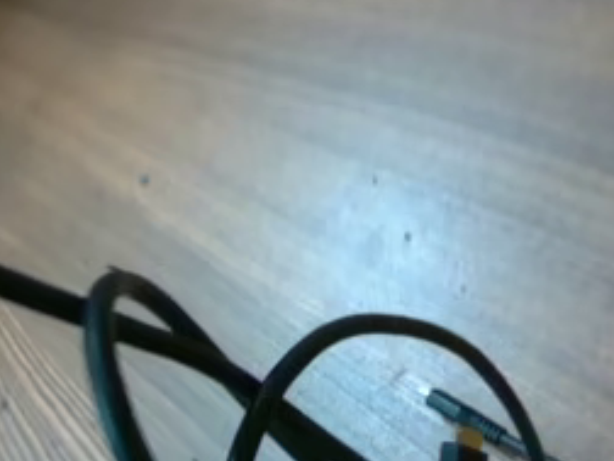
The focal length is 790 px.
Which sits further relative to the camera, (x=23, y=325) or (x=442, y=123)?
(x=23, y=325)

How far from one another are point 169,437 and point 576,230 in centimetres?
25.0

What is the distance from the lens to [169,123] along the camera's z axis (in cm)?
60.2

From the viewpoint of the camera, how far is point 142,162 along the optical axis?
1.950 feet

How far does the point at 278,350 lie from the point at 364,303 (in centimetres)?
5.6

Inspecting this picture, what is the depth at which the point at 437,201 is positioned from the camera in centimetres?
45.2

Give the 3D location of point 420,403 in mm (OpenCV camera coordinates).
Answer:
(55, 85, 396)

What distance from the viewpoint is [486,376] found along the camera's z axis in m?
0.38

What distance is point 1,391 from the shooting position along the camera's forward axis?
21.36 inches

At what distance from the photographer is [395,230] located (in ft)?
1.49

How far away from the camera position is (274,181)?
51.9 centimetres

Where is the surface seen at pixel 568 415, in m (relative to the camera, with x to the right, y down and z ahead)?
(0.115, 0.082, 0.361)

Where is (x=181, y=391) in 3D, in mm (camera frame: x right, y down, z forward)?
(-76, 96, 468)

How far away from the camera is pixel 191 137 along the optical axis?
0.58 metres

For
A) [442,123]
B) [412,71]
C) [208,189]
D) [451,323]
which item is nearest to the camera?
[451,323]

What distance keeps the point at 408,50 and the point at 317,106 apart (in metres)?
0.07

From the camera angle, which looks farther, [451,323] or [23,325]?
[23,325]

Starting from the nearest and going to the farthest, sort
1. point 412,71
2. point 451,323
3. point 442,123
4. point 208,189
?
1. point 451,323
2. point 442,123
3. point 412,71
4. point 208,189

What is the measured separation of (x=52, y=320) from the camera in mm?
554

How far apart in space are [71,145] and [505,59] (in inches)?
14.18

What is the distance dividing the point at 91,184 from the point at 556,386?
38.9cm

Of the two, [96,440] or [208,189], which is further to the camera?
[208,189]

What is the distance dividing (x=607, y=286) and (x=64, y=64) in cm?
53.5
